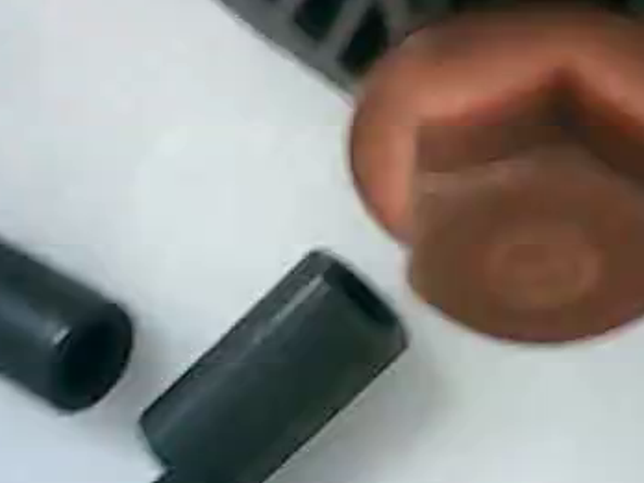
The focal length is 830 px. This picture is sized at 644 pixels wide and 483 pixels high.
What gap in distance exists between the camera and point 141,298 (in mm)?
217

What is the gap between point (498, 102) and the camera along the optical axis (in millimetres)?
67

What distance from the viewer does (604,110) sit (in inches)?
2.62

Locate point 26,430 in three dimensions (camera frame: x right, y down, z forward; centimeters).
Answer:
(-7.5, 4.8, 21.0)

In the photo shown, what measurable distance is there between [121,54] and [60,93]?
0.060 ft

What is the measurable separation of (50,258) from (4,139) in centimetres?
3.1

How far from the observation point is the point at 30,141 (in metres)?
0.212

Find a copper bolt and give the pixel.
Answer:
(541, 184)

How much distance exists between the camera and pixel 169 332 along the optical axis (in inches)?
8.59

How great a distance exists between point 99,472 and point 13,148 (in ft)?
0.279

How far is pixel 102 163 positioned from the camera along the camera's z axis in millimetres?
216

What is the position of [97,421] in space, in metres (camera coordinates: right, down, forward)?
(-0.058, 0.046, 0.214)

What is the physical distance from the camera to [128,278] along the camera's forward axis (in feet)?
0.710

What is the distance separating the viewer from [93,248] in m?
0.215
